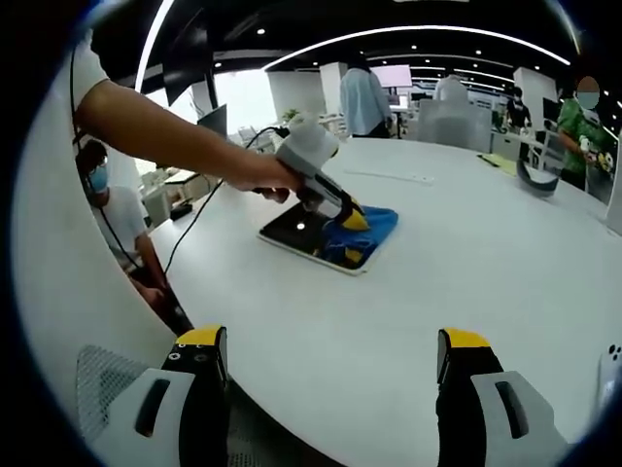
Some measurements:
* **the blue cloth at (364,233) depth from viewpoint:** 32.4 cm
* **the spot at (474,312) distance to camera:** 18.2 cm
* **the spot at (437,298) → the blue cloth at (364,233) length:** 15.3 cm
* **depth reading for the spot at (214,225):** 47.3 cm
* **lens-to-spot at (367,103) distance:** 170.9 cm
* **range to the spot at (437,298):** 21.5 cm
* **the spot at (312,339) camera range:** 20.5 cm
